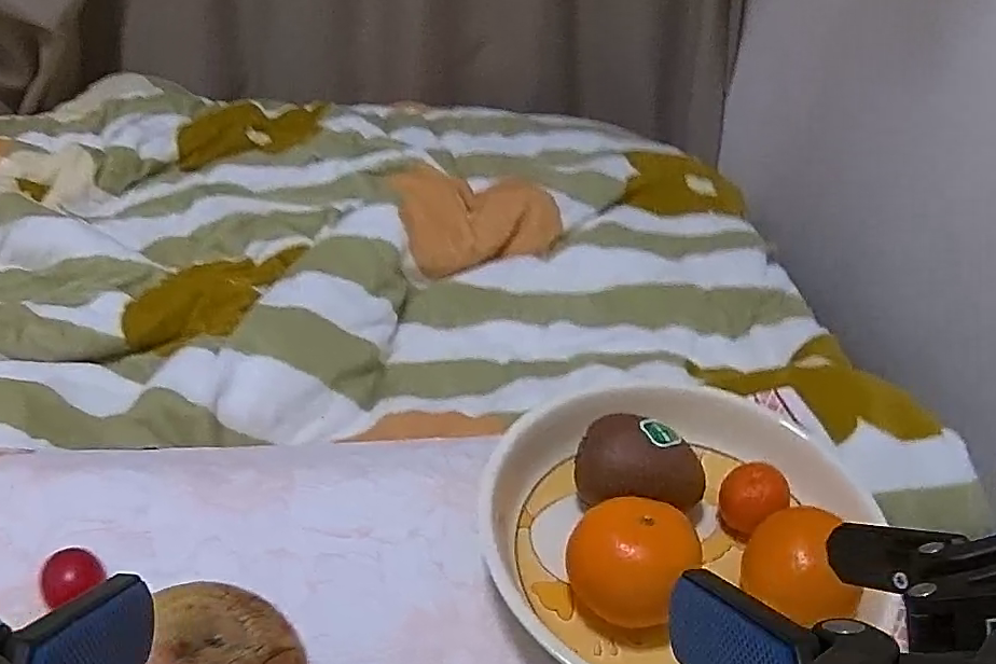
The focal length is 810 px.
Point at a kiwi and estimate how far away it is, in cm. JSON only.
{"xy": [638, 459], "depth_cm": 35.2}
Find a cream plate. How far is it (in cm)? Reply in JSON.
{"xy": [520, 465], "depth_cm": 37.5}
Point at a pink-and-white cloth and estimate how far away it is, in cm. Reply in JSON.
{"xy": [369, 510], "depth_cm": 37.9}
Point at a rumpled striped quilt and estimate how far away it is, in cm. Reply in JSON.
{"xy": [218, 271], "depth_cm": 83.6}
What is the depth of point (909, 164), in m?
0.836
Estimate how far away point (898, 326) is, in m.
0.892
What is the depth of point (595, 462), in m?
0.360
